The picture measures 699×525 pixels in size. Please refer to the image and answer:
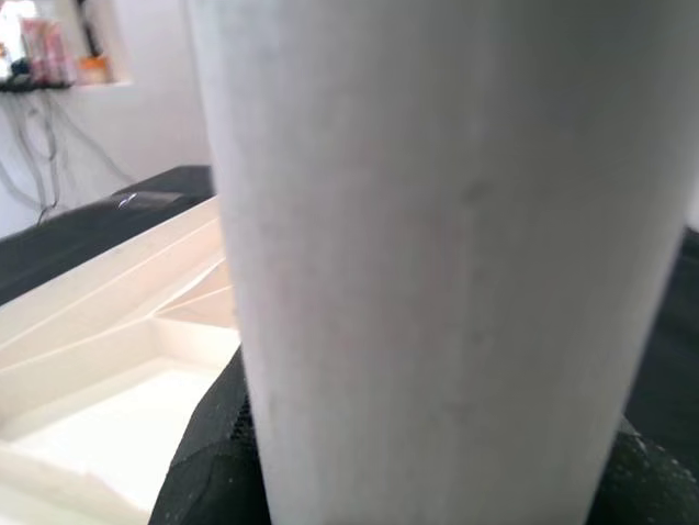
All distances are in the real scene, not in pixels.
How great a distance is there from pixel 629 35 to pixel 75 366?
0.869 feet

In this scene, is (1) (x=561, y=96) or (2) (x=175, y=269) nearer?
(1) (x=561, y=96)

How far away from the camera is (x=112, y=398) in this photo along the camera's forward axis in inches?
8.26

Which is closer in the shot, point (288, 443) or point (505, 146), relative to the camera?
point (505, 146)

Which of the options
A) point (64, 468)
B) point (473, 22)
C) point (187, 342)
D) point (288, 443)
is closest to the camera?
point (473, 22)

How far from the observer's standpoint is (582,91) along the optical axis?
0.036 meters

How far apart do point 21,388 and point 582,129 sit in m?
0.264

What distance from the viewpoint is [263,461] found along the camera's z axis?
6.1cm

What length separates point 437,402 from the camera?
0.050m

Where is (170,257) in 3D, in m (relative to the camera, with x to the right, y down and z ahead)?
(-0.128, -0.003, 0.318)

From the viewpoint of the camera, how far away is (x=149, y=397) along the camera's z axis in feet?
0.687

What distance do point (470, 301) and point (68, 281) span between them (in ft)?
0.989

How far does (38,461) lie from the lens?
16.7 cm

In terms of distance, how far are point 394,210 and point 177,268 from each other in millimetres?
288

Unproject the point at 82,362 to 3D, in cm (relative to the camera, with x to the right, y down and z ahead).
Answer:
(-14.0, 5.3, 23.2)

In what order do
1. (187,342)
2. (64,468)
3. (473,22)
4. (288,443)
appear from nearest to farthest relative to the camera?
(473,22)
(288,443)
(64,468)
(187,342)

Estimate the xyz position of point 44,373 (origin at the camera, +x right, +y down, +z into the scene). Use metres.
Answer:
(-0.155, 0.057, 0.225)

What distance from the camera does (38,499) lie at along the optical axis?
0.150 m

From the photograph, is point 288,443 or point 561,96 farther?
point 288,443

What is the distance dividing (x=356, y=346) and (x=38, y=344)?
0.835 feet

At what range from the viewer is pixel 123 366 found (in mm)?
229

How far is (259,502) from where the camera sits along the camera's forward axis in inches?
2.42
